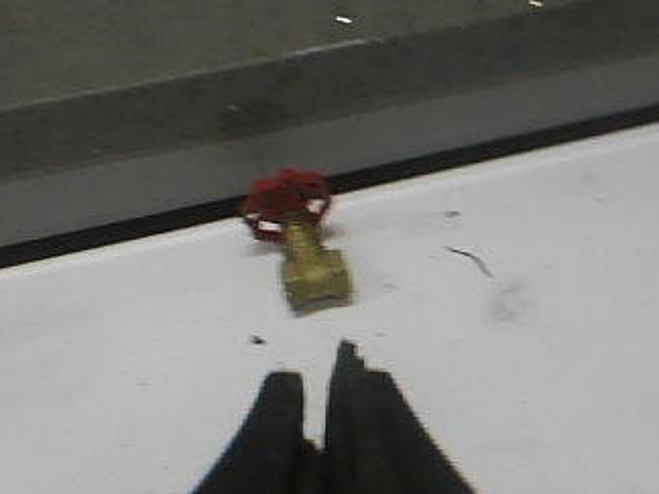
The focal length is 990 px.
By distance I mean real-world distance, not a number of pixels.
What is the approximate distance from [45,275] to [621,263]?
1.019 ft

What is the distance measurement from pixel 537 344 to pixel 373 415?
14.99 inches

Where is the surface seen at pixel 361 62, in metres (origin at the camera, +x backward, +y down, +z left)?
(-0.552, -0.103, -0.018)

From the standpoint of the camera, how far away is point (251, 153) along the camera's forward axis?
1.880 ft

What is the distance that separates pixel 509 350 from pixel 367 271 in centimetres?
9.5

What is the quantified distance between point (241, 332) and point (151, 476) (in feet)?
0.32

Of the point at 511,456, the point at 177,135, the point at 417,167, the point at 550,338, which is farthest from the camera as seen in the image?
the point at 417,167

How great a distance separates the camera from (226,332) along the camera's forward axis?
0.50m

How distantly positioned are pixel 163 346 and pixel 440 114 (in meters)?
0.22

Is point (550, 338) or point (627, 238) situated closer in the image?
point (550, 338)

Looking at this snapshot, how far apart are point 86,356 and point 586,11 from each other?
33.5cm

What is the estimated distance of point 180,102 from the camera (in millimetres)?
540

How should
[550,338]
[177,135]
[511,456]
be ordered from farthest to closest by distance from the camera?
[177,135], [550,338], [511,456]

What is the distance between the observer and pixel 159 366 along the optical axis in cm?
48.7

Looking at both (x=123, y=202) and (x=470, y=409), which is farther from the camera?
(x=123, y=202)

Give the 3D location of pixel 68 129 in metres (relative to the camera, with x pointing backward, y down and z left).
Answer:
(-0.532, -0.063, 0.140)

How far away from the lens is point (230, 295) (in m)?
0.53

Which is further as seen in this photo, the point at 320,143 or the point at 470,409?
the point at 320,143

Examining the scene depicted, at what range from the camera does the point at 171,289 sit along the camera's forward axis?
535 mm

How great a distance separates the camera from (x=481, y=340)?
481 millimetres

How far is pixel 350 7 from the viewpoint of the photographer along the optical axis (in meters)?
0.58

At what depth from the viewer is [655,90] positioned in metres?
0.62

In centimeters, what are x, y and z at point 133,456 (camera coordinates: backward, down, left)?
(-44.1, 9.2, 8.6)
